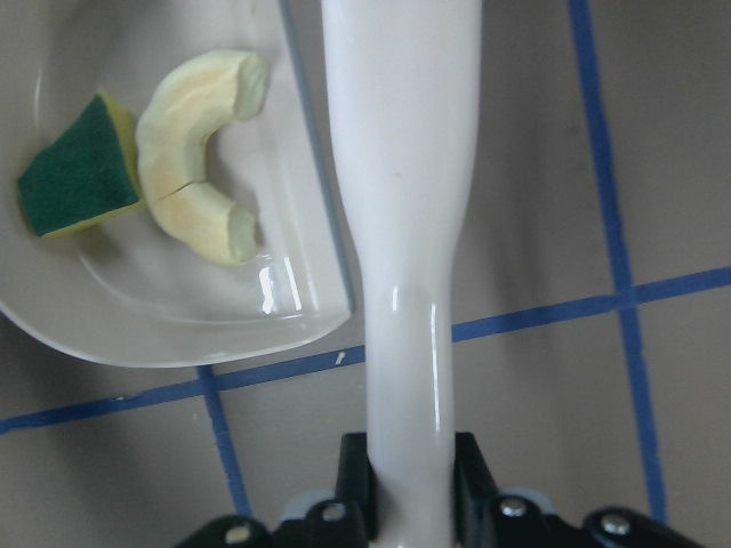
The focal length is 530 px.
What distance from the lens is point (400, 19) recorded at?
0.403ft

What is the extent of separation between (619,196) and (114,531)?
36.2 centimetres

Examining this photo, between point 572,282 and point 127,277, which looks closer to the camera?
point 572,282

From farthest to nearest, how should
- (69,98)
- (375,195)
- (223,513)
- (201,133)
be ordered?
(223,513) → (69,98) → (201,133) → (375,195)

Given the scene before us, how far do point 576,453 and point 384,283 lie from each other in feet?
0.726

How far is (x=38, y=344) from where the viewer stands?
32.4 centimetres

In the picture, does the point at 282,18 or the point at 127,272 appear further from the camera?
the point at 127,272

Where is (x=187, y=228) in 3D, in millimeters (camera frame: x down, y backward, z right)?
(-24, -276, -93)

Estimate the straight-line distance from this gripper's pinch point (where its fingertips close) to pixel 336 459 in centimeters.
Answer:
16.4

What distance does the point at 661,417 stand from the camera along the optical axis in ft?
0.939

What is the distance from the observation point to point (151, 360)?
26.9 cm

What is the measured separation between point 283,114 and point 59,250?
147 millimetres

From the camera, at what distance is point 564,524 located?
0.377 ft

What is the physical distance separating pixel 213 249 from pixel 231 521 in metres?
0.192

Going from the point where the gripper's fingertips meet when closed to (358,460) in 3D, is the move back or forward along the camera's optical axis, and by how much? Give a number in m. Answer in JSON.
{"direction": "back", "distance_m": 0.021}

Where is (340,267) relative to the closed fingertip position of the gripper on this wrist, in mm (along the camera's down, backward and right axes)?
(-62, -131, -27)

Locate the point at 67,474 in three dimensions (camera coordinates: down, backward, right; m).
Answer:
(0.127, -0.336, -0.191)

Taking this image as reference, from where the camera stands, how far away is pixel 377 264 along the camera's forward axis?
0.432 feet

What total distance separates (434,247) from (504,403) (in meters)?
0.192

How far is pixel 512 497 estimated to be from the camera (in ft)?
0.383

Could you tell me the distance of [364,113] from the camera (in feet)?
0.416

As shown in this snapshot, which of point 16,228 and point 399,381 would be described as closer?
point 399,381

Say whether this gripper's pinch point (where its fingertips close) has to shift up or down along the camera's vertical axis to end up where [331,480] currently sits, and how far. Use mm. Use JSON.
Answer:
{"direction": "down", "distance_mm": 64}

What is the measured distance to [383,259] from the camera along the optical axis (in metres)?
0.130

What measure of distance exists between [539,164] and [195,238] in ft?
0.597

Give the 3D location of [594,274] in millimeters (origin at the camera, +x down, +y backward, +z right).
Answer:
(-1, -278, 119)

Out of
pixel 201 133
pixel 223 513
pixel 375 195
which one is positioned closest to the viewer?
pixel 375 195
